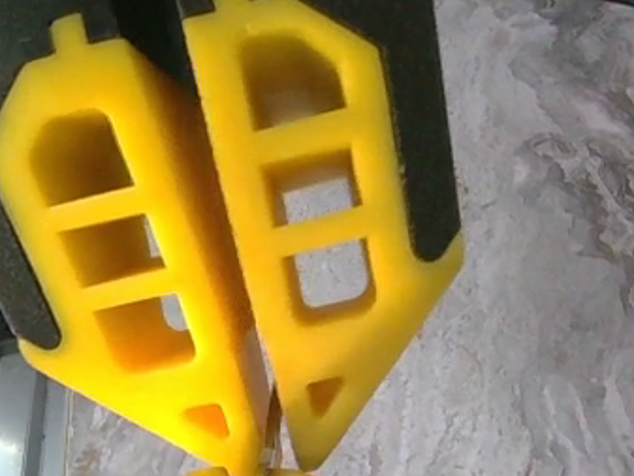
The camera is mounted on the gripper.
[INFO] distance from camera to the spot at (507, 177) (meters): 0.410
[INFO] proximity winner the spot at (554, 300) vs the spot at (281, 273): spot at (281, 273)
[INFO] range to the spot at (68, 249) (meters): 0.083
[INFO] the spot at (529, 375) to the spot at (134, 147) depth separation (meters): 0.236
